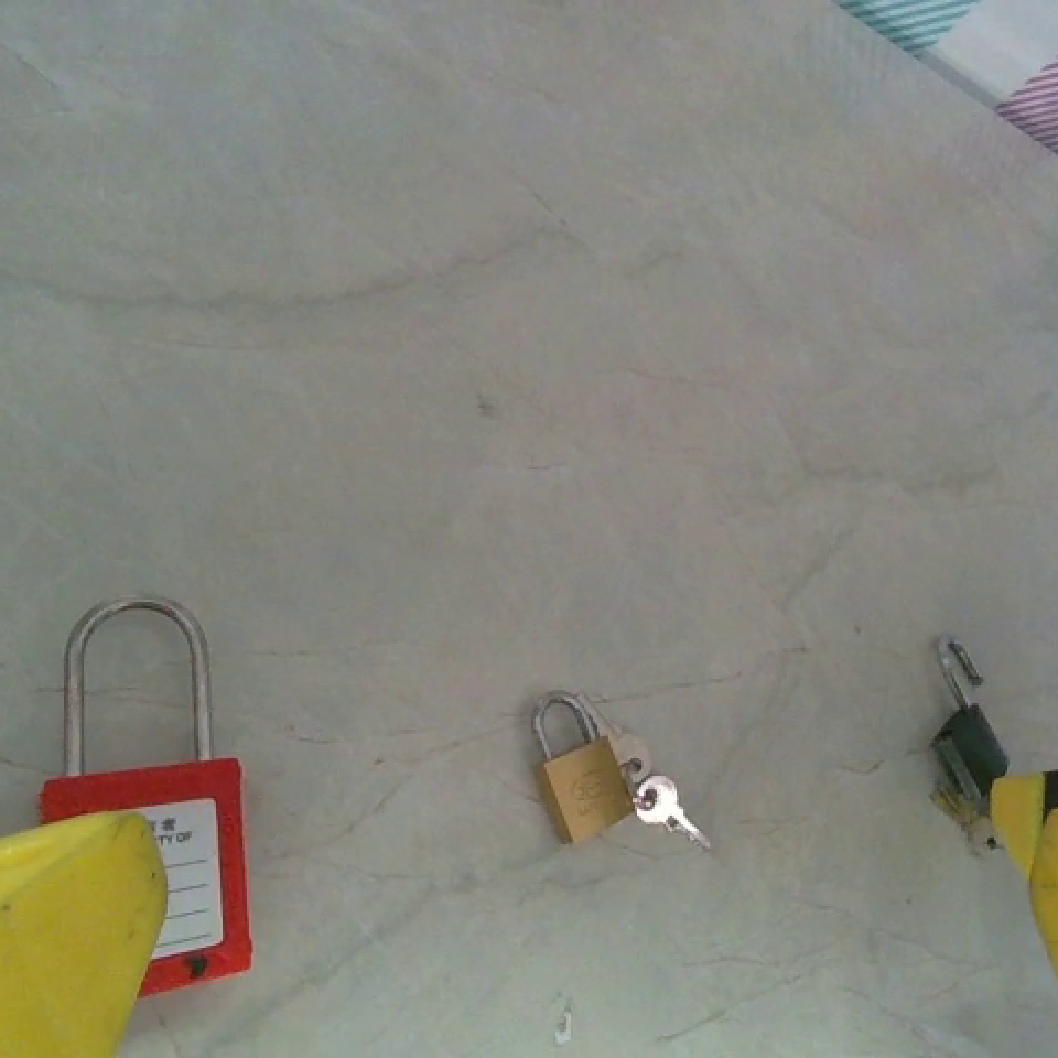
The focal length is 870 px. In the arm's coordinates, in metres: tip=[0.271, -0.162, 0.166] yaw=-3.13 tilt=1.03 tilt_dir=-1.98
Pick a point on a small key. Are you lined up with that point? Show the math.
Small key: pixel (657, 799)
Going straight down, the gripper lands at: (263, 903)
Gap right in the picture ≈ 0.121 m
Gap up in the picture ≈ 0.033 m
Picture right, in the arm's axes = (cos(yaw), sin(yaw)) = (cos(-3.13), sin(-3.13)) = (-1.000, -0.012)
Picture up, in the arm's axes = (-sin(yaw), cos(yaw)) = (0.012, -1.000)
Move = gap right × picture right + gap up × picture up = 0.121 × (-1.000, -0.012) + 0.033 × (0.012, -1.000) = (-0.121, -0.034) m
New position = tip + move = (0.271, -0.162) + (-0.121, -0.034) = (0.150, -0.196) m
Length of the move = √((-0.121)² + (-0.034)²) = 0.126 m
Lined up (within 0.02 m)? 0.126 ≥ 0.02, so no
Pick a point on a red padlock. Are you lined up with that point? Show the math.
Red padlock: pixel (192, 805)
Going straight down, the gripper lands at: (263, 903)
Gap right in the picture ≈ -0.019 m
Gap up in the picture ≈ 0.019 m
Picture right, in the arm's axes = (cos(yaw), sin(yaw)) = (cos(-3.13), sin(-3.13)) = (-1.000, -0.012)
Picture up, in the arm's axes = (-sin(yaw), cos(yaw)) = (0.012, -1.000)
Move = gap right × picture right + gap up × picture up = -0.019 × (-1.000, -0.012) + 0.019 × (0.012, -1.000) = (0.019, -0.019) m
New position = tip + move = (0.271, -0.162) + (0.019, -0.019) = (0.290, -0.181) m
Length of the move = √(0.019² + (-0.019)²) = 0.027 m
Lined up (within 0.02 m)? 0.027 ≥ 0.02, so no
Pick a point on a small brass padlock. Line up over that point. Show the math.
Small brass padlock: pixel (585, 787)
Going straight down, the gripper lands at: (263, 903)
Gap right in the picture ≈ 0.089 m
Gap up in the picture ≈ 0.033 m
Picture right, in the arm's axes = (cos(yaw), sin(yaw)) = (cos(-3.13), sin(-3.13)) = (-1.000, -0.012)
Picture up, in the arm's axes = (-sin(yaw), cos(yaw)) = (0.012, -1.000)
Move = gap right × picture right + gap up × picture up = 0.089 × (-1.000, -0.012) + 0.033 × (0.012, -1.000) = (-0.089, -0.034) m
New position = tip + move = (0.271, -0.162) + (-0.089, -0.034) = (0.182, -0.196) m
Length of the move = √((-0.089)² + (-0.034)²) = 0.095 m
Lined up already (within 0.02 m)? 0.095 ≥ 0.02, so no
